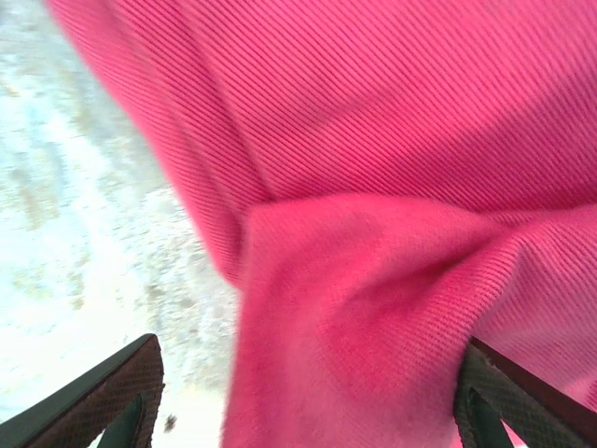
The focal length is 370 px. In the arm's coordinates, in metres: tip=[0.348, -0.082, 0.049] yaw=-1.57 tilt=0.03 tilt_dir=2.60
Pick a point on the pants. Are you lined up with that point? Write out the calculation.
Pants: at (373, 281)
Spot straight below the gripper: (303, 321)
Gap right in the picture ~ 0.019 m
Gap up in the picture ~ 0.014 m
Picture right, in the arm's axes = (cos(yaw), sin(yaw)) = (cos(-1.57), sin(-1.57)) = (0.001, -1.000)
Picture up, in the arm's axes = (-sin(yaw), cos(yaw)) = (1.000, 0.001)
Move = gap right * picture right + gap up * picture up = 0.019 * (0.001, -1.000) + 0.014 * (1.000, 0.001) = (0.014, -0.019) m
Goal = tip + move = (0.348, -0.082) + (0.014, -0.019) = (0.362, -0.101) m
Distance to move = sqrt(0.014**2 + (-0.019)**2) = 0.024 m
Lined up (within 0.02 m)? 0.024 >= 0.02, so no
